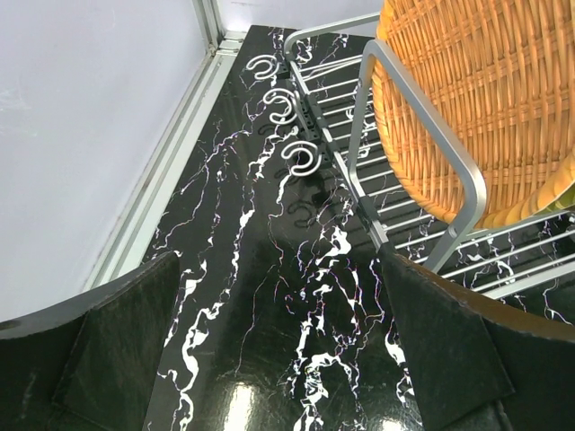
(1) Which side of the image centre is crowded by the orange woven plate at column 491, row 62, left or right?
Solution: Right
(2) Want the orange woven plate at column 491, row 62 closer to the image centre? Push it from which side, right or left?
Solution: Right
